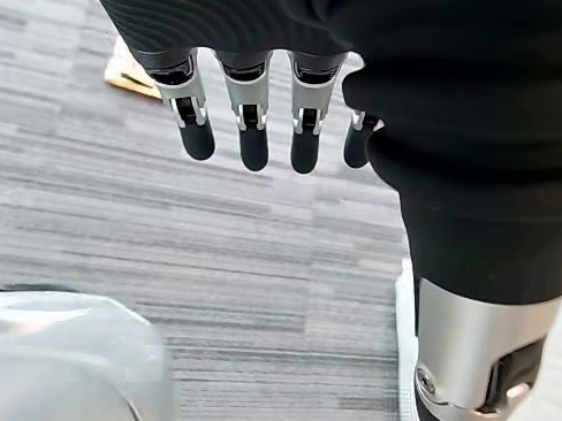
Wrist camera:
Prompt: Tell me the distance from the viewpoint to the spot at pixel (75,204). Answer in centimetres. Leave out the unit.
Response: 59.3

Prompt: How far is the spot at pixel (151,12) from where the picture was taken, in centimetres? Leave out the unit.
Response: 8.2

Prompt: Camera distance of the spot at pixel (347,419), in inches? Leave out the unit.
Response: 23.9

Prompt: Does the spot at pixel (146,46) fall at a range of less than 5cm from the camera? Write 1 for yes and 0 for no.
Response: 0

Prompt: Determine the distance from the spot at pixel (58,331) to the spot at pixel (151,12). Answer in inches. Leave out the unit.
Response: 7.8

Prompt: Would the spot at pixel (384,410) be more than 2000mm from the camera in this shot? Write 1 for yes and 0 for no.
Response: 0

